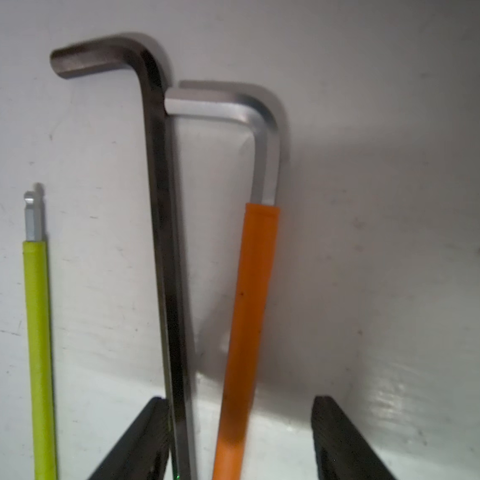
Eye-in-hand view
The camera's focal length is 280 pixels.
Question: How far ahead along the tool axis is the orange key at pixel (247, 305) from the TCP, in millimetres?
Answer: 13 millimetres.

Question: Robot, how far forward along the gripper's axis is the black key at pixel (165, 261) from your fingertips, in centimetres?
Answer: 2.7 centimetres.

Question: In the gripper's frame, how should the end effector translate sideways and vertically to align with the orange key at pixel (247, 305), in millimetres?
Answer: 3 millimetres right, then 31 millimetres up.

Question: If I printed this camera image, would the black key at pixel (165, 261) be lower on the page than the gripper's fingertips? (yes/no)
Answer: No.

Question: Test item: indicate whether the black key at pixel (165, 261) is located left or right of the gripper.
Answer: Left.

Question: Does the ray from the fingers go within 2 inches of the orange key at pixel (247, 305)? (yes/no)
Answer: Yes.

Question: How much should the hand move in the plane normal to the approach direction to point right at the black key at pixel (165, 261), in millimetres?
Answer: 27 millimetres left, then 38 millimetres up.

